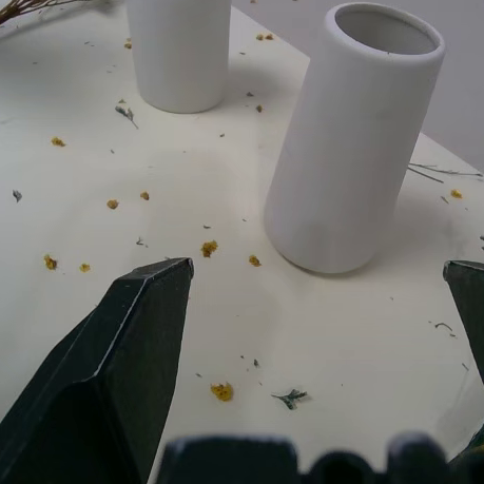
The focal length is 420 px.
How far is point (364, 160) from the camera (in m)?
0.199
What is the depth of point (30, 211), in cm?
25.2
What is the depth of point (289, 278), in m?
0.254
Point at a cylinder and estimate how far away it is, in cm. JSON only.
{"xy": [355, 148], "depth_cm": 19.5}
